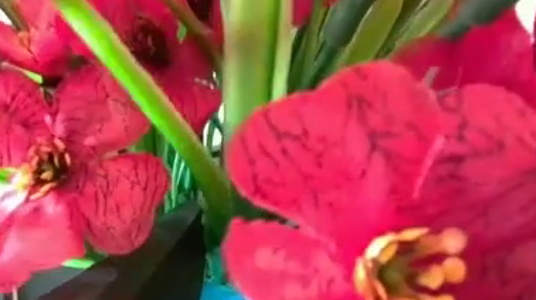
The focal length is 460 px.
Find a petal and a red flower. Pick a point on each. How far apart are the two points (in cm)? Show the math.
Petal: pixel (122, 188), depth: about 8.3 cm
Red flower: pixel (336, 275), depth: about 6.0 cm
Offset across the image: about 3.6 cm
Depth offset = 8.3 - 6.0 = 2.3 cm
Straight-line distance = sqrt(offset across the image^2 + depth offset^2) = sqrt(3.6^2 + 2.3^2) = 4.3 cm
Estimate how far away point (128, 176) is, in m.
0.084
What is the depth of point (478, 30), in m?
0.074
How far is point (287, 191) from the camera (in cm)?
6.0
